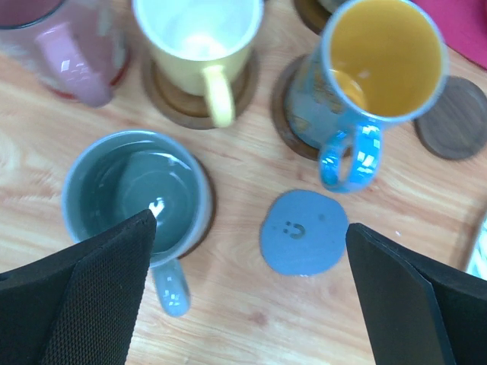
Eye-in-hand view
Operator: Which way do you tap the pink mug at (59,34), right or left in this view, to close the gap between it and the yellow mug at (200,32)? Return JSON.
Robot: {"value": "right"}
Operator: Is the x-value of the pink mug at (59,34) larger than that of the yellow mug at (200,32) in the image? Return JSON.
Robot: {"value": "no"}
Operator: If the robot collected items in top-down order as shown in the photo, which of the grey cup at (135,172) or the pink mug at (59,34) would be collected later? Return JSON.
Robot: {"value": "the grey cup"}
